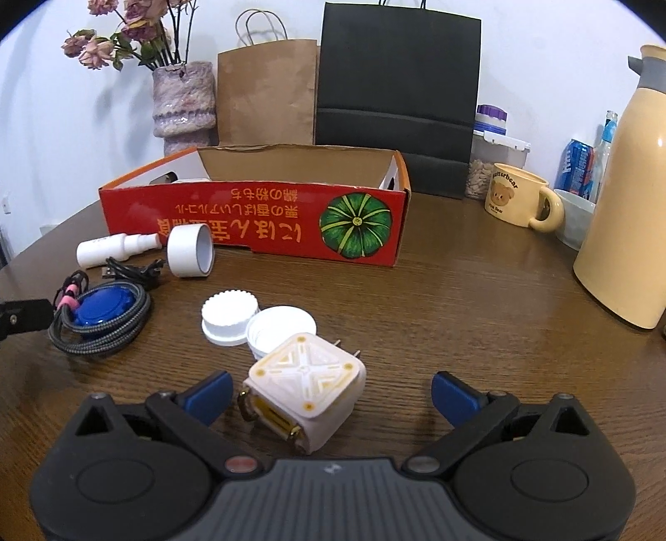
<question>Were both items moved onto the same ray from the camera without changing their distances, which would be the occluded one, the yellow mug or the white cube-shaped plug adapter?</question>
<answer>the yellow mug</answer>
<question>If the camera swivels sideways, in which direction, right or left, is the yellow mug lost before it is ever centred?</question>
<answer>left</answer>
<question>If I pad the canvas so the yellow mug ends up centred, which side needs no padding, right or left?</question>
<answer>left</answer>
<question>To touch the yellow mug, would the camera have to travel farther than the white cube-shaped plug adapter is from it?</question>
<answer>yes</answer>
